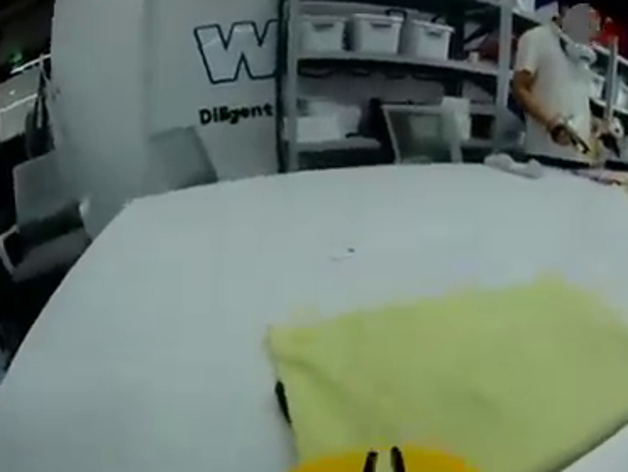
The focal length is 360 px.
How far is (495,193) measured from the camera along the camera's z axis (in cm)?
79.6

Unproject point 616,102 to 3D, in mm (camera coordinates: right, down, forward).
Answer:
(2909, -1523, 2485)

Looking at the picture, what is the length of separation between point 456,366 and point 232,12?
8.836 ft

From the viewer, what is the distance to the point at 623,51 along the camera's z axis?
8.923ft

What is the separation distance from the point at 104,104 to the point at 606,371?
2589mm

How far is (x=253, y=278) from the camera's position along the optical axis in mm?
451

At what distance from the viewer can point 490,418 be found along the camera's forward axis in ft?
0.69

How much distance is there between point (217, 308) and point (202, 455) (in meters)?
0.20

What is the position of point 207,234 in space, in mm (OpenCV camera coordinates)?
(-189, -7, 619)

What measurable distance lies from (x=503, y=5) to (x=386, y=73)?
3.518 feet

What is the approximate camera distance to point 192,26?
2.15m

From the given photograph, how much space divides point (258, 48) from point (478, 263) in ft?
8.01

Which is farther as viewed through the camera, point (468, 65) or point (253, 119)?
point (253, 119)

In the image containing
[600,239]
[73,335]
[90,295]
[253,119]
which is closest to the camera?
[73,335]

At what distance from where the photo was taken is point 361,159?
2662mm

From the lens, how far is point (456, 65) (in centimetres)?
203.6

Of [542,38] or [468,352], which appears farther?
[542,38]

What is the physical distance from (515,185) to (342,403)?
0.89m

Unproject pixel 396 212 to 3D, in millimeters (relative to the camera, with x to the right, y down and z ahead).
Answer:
(154, -46, 665)

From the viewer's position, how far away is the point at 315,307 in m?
0.38

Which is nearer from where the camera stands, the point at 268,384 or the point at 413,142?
the point at 268,384

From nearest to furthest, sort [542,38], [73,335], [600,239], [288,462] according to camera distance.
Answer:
[288,462] → [73,335] → [600,239] → [542,38]

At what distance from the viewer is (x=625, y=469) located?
135mm
